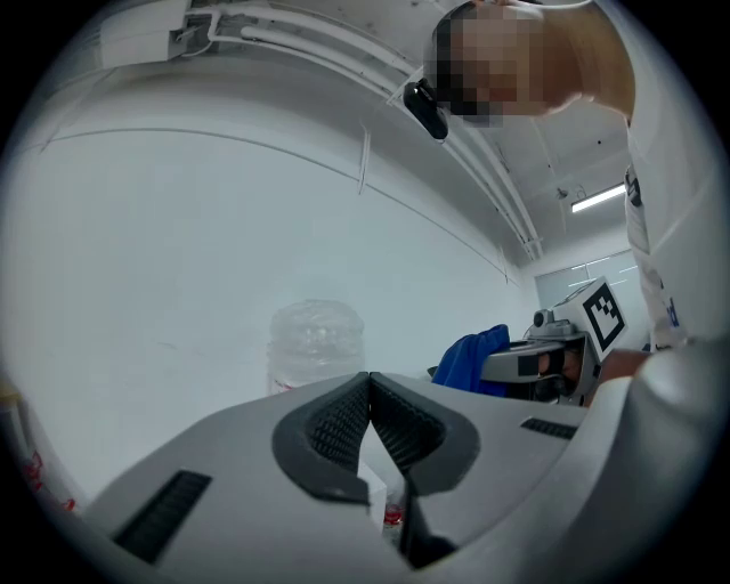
less depth (pixel (219,210) vs pixel (429,189)): Pixel (219,210).
pixel (300,238)/pixel (345,324) farther from lens: Pixel (300,238).
point-to-point distance pixel (211,315)–pixel (368,209): 83 centimetres.
pixel (494,260) camera depth: 192 centimetres.
depth at pixel (211,315): 42 centimetres.
pixel (300,238) to pixel (429,189) dist: 129 centimetres.
